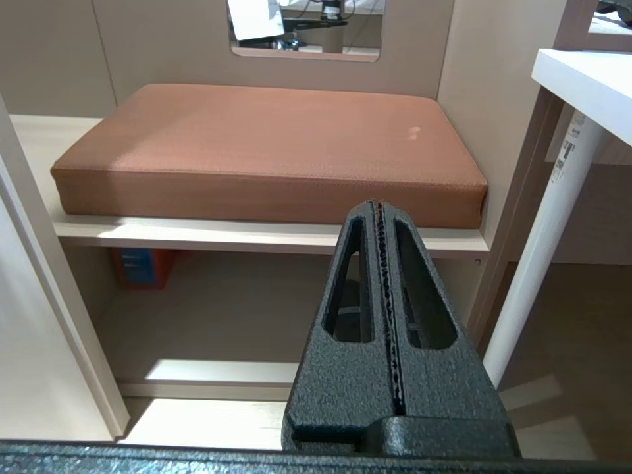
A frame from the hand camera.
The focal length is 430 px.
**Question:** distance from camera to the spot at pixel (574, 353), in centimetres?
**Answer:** 102

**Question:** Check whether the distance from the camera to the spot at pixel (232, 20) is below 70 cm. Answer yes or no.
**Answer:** no

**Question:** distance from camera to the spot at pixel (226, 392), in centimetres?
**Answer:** 89

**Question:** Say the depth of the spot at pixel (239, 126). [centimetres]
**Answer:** 80

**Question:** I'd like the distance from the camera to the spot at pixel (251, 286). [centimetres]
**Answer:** 110

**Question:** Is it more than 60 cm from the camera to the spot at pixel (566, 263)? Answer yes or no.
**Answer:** yes

